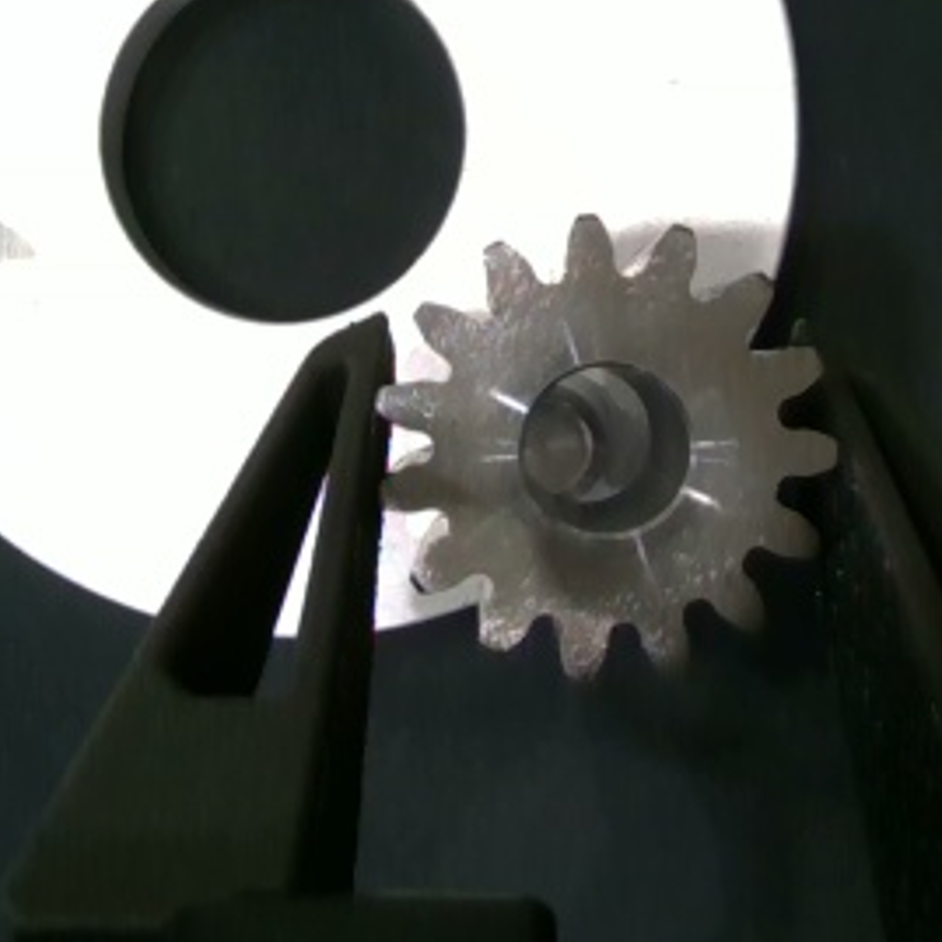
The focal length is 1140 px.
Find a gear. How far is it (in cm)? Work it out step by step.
Pixel: (604, 463)
Edges: (412, 510), (809, 383)
Apparent size = sqrt((809 - 412)^2 + (510 - 383)^2) = 417 px
Real size ≈ 3.8 cm
Depth = focal length * real size / apparent size = 1140 * 3.8 / 417 = 10.4 cm
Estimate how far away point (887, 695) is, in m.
0.089
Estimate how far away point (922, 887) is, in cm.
8.2
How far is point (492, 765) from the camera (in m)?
0.163
